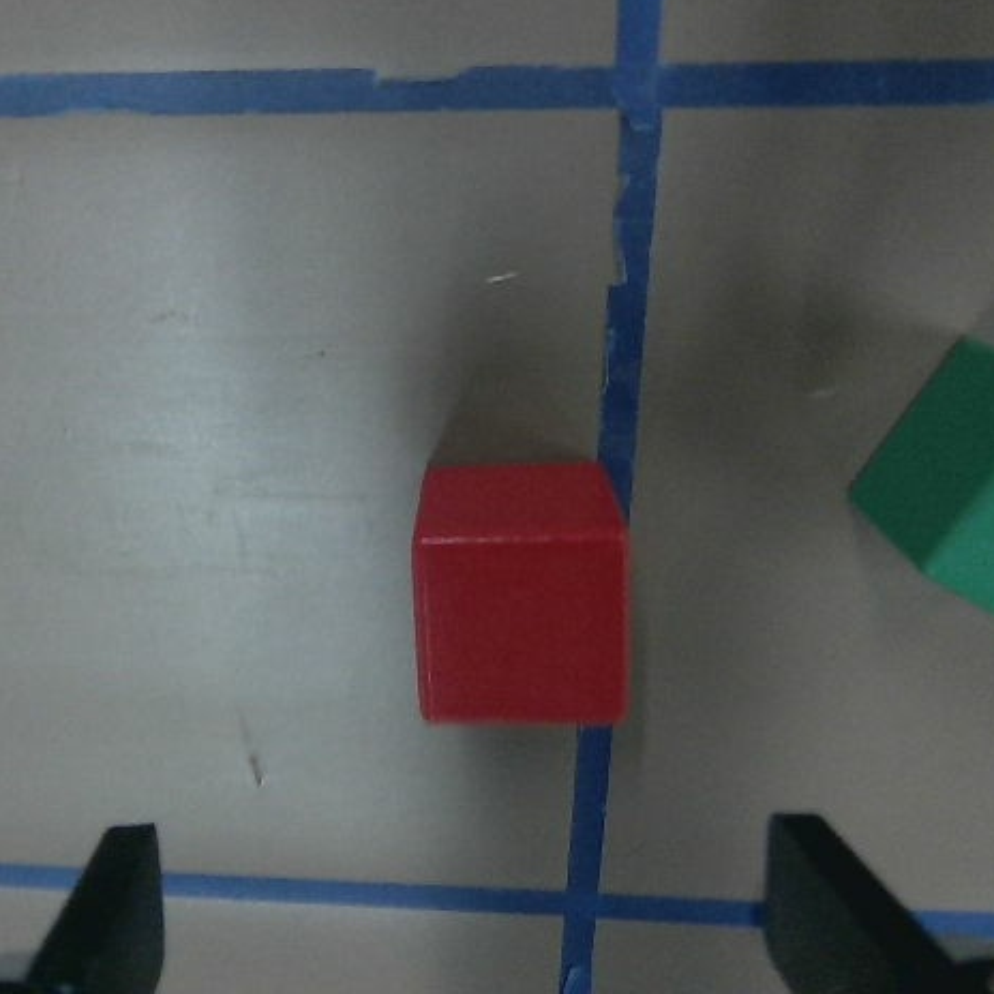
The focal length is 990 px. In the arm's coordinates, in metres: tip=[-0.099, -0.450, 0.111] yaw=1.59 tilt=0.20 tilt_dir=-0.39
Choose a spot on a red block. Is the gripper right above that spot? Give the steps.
Red block: at (523, 545)
Where the gripper would land: (458, 647)
Offset right in the image ≈ 0.015 m
Offset up in the image ≈ 0.025 m
Image right, in the arm's axes = (cos(yaw), sin(yaw)) = (cos(1.59), sin(1.59)) = (-0.019, 1.000)
Image up, in the arm's axes = (-sin(yaw), cos(yaw)) = (-1.000, -0.019)
Move = offset right × image right + offset up × image up = 0.015 × (-0.019, 1.000) + 0.025 × (-1.000, -0.019) = (-0.025, 0.015) m
New position = tip + move = (-0.099, -0.450) + (-0.025, 0.015) = (-0.124, -0.435) m
Length of the move = √((-0.025)² + 0.015²) = 0.029 m
Lined up (within 0.02 m)? 0.029 ≥ 0.02, so no
